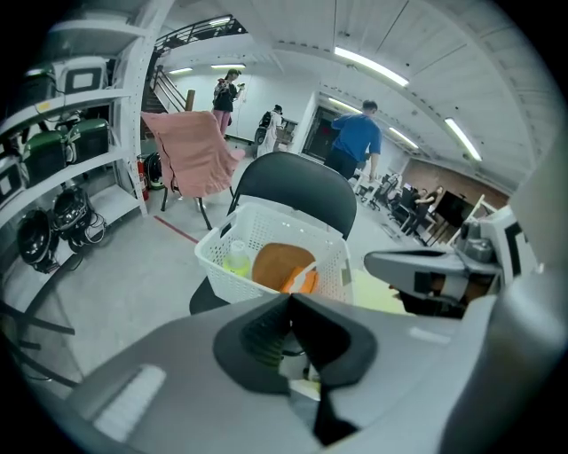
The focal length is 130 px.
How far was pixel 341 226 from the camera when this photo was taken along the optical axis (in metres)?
0.47

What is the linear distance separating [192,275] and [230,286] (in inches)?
27.78

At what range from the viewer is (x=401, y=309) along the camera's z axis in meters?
0.48

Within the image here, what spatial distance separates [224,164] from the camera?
86.6cm

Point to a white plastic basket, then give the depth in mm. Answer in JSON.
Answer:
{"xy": [216, 259], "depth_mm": 305}

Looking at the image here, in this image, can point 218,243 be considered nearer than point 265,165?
Yes

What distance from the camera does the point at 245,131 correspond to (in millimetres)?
3505

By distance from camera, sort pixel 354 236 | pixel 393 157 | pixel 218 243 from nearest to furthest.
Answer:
pixel 218 243, pixel 354 236, pixel 393 157

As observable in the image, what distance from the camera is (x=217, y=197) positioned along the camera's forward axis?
1482mm

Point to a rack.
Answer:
(131, 97)

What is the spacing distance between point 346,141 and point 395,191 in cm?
279.3

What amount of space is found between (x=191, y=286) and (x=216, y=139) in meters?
0.89

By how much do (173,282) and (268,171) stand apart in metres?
0.86

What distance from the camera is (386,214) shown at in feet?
11.94

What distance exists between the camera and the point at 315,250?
45.9cm

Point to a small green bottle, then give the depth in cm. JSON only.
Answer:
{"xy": [233, 259], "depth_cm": 25.6}

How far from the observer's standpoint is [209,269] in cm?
24.0

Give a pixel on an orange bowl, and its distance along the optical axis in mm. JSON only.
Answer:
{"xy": [277, 262], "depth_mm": 468}

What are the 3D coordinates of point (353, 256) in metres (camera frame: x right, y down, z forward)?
(0.744, 0.340, 1.428)

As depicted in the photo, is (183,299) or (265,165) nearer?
(265,165)

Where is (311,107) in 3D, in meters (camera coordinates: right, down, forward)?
(0.756, -3.892, 3.458)
